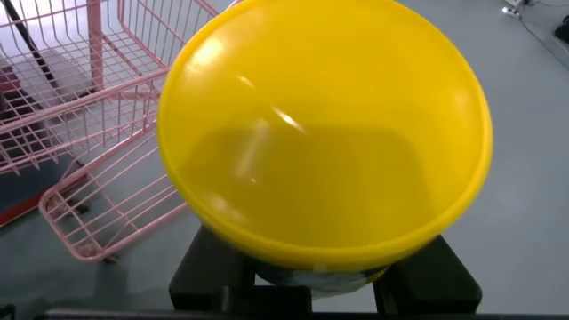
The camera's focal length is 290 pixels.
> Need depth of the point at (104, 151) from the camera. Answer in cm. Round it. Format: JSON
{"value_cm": 102}
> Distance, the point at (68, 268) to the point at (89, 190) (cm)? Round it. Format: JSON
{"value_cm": 24}
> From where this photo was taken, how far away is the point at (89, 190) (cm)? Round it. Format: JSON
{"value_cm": 95}
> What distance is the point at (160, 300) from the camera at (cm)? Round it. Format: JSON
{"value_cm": 91}
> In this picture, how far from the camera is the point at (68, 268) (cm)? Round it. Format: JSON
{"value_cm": 87}
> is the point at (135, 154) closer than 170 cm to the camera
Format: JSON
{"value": true}
